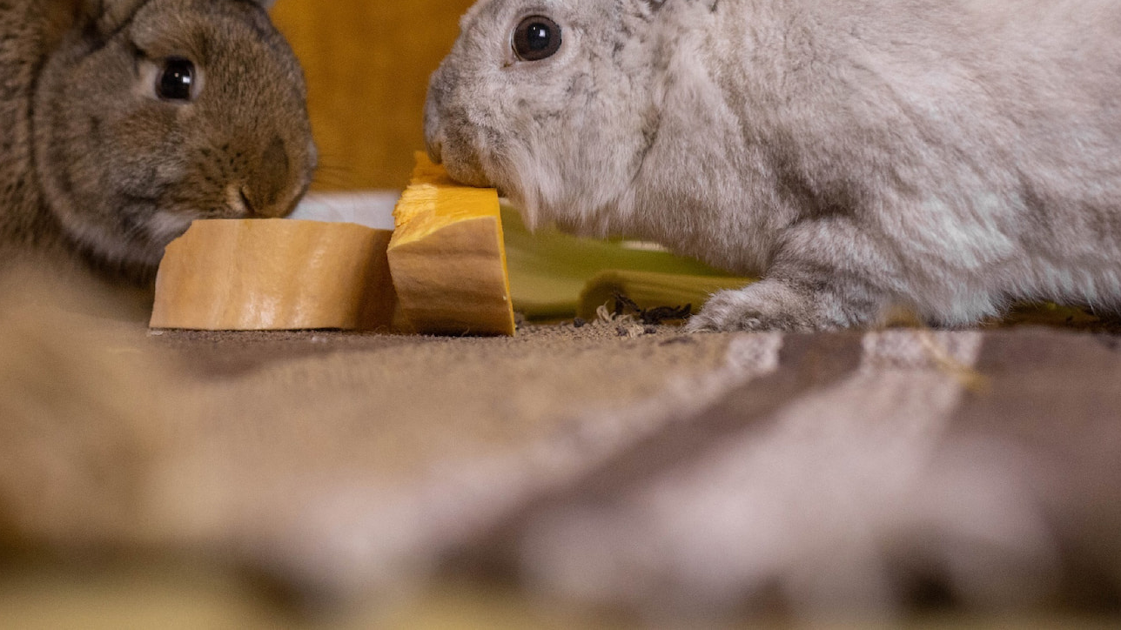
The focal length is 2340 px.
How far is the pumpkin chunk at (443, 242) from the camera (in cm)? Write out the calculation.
Edges: (423, 152), (440, 333)
Physical size ≈ 5.5 cm
Size in pixels = √((440 − 423)² + (333 − 152)²) = 182 px
Distance from the camera = focal length × physical size ÷ size in pixels = 2340 × 5.5 ÷ 182 = 70.7 cm
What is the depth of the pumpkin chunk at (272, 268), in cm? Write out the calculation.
Edges: (156, 277), (392, 277)
Physical size ≈ 7.4 cm
Size in pixels = 392 − 156 = 236 px
Distance from the camera = focal length × physical size ÷ size in pixels = 2340 × 7.4 ÷ 236 = 73.4 cm
